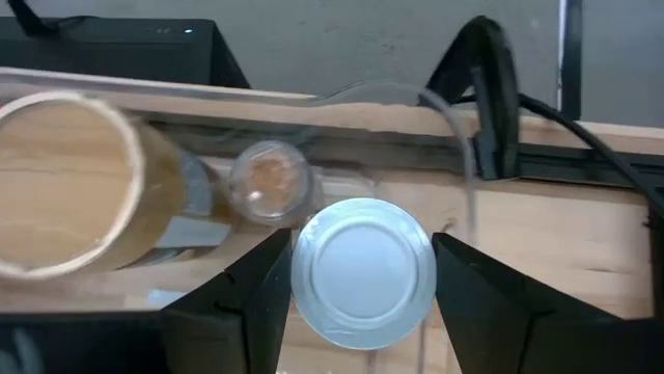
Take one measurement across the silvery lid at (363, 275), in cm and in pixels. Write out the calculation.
Real size ≈ 4.4 cm
Edge pixels: (363, 198), (363, 350)
Size in the image = 350 - 198 = 152 px
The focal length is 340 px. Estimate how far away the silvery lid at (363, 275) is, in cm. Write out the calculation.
Distance = focal length * real size / size in the image = 340 * 4.4 / 152 = 9.8 cm
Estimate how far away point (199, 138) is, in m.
0.217
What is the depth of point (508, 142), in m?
0.189
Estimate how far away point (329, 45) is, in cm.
118.8
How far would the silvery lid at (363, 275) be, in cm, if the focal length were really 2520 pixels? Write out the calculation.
Distance = focal length * real size / size in the image = 2520 * 4.4 / 152 = 72.9 cm
